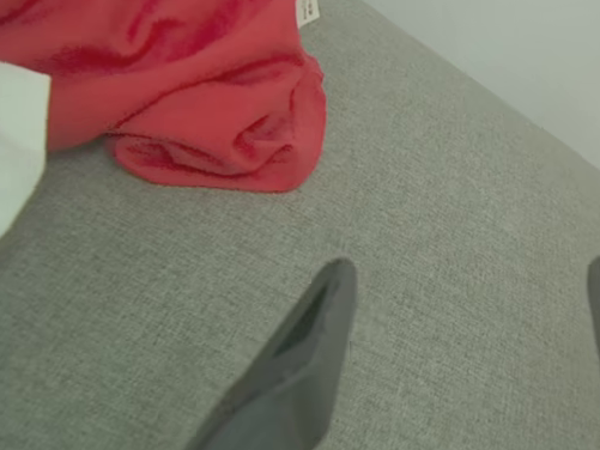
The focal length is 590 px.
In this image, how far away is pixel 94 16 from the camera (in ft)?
0.696

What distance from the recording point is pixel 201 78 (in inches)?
8.80

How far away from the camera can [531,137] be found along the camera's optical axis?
389 mm

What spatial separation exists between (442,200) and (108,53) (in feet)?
0.498

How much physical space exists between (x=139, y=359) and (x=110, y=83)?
88mm

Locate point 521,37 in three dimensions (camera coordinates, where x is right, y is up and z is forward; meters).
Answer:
(0.216, 0.189, 0.553)

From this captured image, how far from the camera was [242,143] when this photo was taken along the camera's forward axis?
229 millimetres

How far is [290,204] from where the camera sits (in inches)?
9.47

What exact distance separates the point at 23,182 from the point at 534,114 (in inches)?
21.38

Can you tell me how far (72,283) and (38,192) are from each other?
3.4 centimetres

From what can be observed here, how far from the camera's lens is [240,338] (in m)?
0.197

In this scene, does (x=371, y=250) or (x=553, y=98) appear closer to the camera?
(x=371, y=250)

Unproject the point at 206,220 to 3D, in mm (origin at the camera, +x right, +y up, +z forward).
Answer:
(-31, 1, 221)

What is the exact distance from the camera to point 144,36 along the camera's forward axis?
22.3 centimetres

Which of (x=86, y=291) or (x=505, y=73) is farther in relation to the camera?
(x=505, y=73)

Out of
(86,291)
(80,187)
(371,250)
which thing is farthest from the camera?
(371,250)

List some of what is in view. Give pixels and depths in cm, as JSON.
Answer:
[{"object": "garment", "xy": [95, 8], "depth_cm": 21.3}]

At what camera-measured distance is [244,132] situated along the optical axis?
0.229 meters
